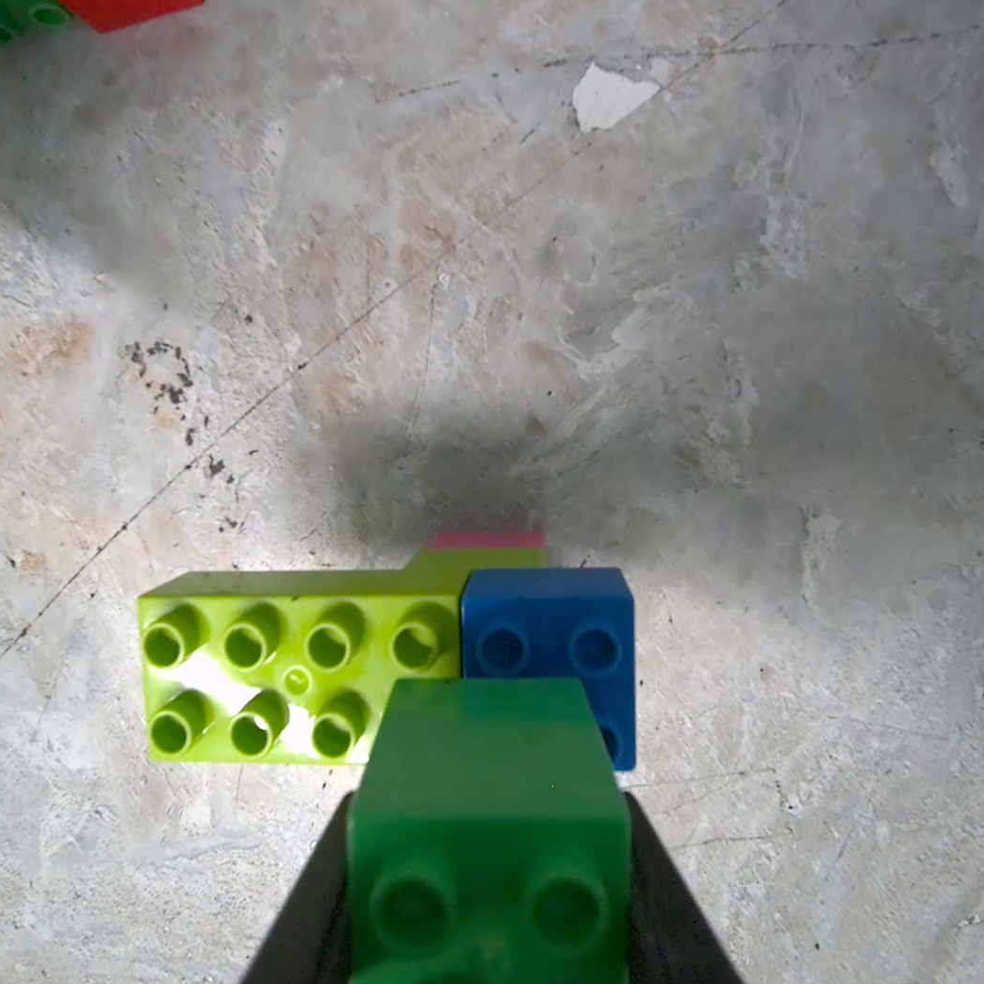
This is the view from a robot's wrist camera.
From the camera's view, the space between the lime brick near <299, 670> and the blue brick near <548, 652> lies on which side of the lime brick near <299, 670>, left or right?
Right

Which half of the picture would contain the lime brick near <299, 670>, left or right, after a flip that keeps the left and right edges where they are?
Left

